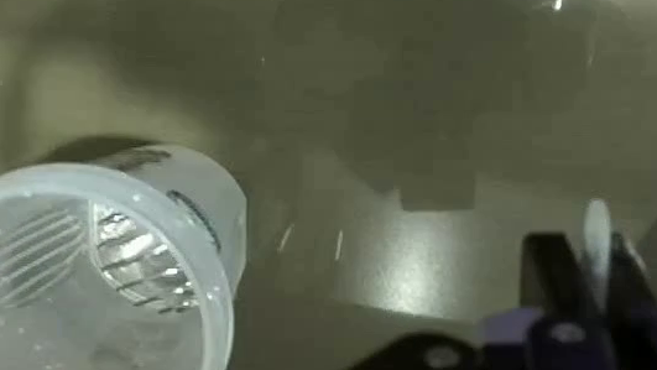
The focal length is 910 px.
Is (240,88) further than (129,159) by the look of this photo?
Yes

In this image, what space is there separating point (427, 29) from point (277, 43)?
0.061 meters

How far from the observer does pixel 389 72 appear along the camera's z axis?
0.373 m

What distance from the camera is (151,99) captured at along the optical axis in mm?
383

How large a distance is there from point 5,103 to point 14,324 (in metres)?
0.116

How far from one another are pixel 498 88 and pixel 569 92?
30 mm

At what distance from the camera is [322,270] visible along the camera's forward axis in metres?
0.391

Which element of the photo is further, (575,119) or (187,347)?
(575,119)

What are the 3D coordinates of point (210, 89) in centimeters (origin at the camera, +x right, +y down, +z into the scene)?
(-4.7, -3.9, 38.0)

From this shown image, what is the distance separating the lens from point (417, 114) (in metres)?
0.376

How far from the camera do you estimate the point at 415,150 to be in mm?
378

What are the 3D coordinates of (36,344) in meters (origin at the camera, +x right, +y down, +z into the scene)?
(-0.097, 0.054, 0.313)

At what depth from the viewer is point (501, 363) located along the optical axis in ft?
0.413

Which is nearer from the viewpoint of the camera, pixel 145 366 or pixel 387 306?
pixel 145 366

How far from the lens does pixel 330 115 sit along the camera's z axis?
378mm

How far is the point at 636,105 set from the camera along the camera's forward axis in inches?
14.50

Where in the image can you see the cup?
[202, 196]

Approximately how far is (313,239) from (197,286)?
5.29 inches
